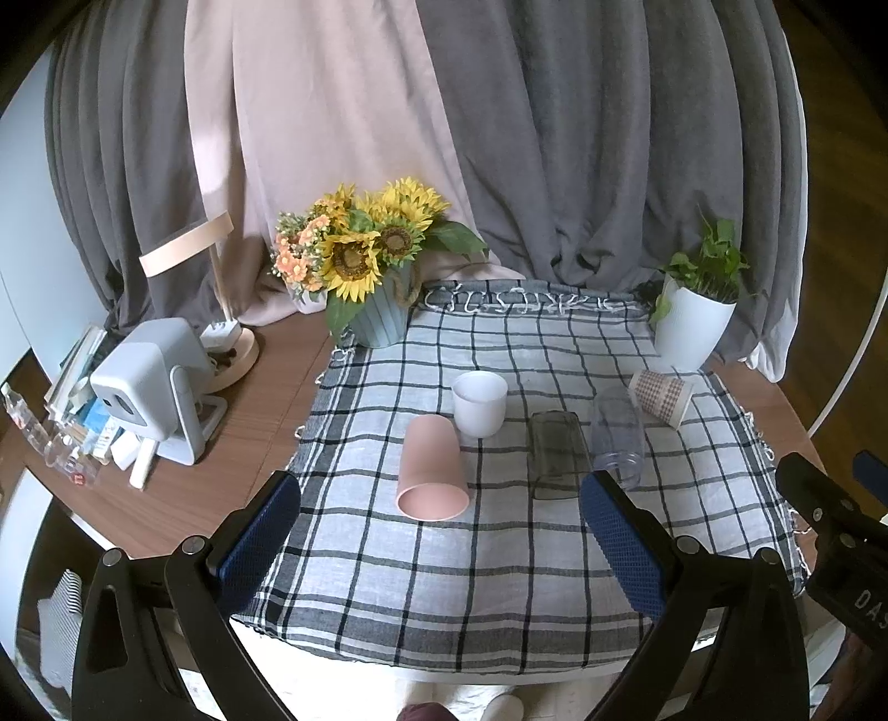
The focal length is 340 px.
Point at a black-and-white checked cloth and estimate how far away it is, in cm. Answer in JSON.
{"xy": [510, 587], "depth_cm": 28.7}
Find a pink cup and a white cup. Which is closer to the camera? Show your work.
Pink cup: at (433, 494), depth ≈ 35.0 cm
White cup: at (479, 391), depth ≈ 42.7 cm
Comparison: 35.0 < 42.7
Closer to the camera: pink cup
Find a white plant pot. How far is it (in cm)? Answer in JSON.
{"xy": [686, 336], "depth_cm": 46.1}
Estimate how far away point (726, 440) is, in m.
0.377
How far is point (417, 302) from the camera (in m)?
0.667
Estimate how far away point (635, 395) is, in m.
0.433
